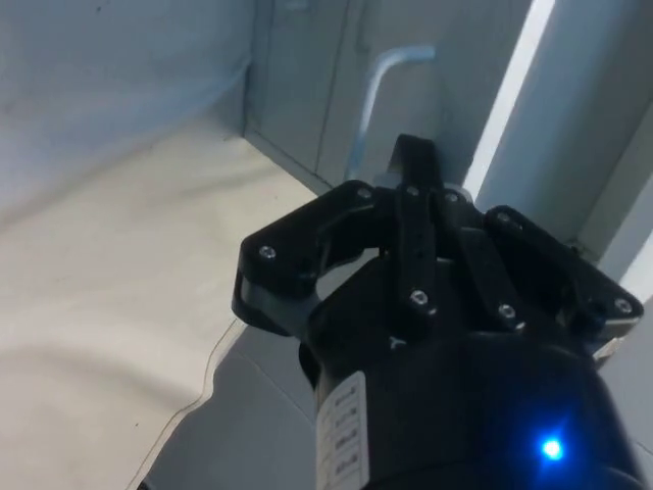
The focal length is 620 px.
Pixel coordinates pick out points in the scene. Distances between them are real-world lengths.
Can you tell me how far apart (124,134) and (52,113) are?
60mm

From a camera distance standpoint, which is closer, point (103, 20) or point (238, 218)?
point (103, 20)

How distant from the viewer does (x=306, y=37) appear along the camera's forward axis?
0.466 meters

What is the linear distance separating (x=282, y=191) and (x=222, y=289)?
0.129 meters

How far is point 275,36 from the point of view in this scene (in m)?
0.493

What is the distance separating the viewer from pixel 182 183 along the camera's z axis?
55.4 centimetres

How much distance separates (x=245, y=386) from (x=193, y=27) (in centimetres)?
113.0

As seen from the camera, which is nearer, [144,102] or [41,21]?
[41,21]

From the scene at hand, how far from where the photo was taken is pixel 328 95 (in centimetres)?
47.1

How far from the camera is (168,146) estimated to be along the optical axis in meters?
0.519

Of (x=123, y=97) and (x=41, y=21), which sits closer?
(x=41, y=21)

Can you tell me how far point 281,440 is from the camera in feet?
4.671

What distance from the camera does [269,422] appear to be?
1.444 meters

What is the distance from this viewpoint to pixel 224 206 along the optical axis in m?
0.613

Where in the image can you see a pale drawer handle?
(374, 86)

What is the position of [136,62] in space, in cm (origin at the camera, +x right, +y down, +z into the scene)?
(-14.0, -14.1, 45.5)

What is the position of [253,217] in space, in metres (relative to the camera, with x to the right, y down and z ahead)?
(-0.080, -0.040, 0.656)

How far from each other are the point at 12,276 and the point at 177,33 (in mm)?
226
